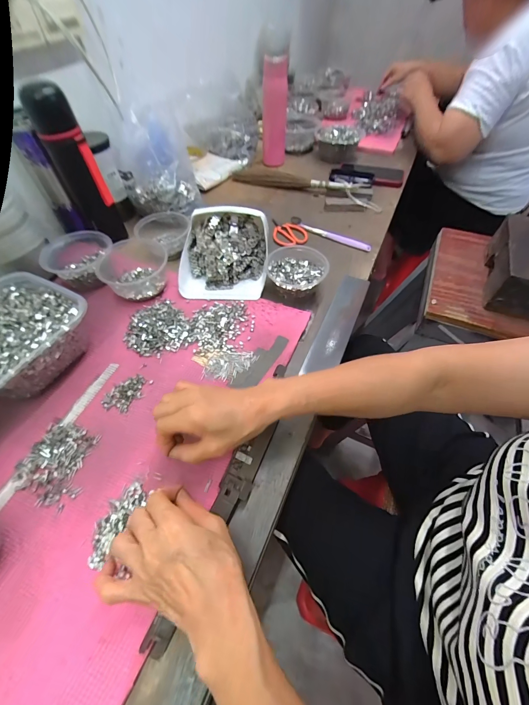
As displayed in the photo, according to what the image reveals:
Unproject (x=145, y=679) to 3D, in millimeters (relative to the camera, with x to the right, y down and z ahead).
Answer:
(-101, 278, 246)

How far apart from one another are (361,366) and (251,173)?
0.669 meters

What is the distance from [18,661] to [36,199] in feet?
2.147

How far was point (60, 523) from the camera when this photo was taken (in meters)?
0.307

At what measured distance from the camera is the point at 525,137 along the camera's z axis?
2.530ft

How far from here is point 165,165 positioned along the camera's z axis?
58.3 centimetres

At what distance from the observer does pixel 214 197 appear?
0.741 m

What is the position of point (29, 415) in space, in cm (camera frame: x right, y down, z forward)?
(-30.3, 8.1, 37.3)

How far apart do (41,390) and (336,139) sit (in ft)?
2.907

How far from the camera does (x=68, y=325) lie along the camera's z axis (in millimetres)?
377

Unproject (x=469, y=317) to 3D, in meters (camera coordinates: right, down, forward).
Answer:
(0.364, -0.062, 0.516)

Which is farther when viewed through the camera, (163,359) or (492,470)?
(163,359)

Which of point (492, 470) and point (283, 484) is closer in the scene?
point (492, 470)

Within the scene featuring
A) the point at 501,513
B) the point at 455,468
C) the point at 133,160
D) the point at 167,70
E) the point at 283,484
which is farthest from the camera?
the point at 167,70

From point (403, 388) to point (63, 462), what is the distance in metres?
0.399

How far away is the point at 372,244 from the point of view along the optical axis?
22.89 inches

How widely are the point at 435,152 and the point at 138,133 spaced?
0.789 m

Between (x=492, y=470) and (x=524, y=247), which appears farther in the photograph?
(x=524, y=247)

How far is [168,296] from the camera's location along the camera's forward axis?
19.61 inches

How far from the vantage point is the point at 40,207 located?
1.799ft

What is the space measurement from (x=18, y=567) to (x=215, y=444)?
0.230 meters

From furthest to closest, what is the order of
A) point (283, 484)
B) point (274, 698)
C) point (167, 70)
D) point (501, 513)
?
point (167, 70), point (283, 484), point (501, 513), point (274, 698)

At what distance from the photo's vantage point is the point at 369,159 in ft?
2.608
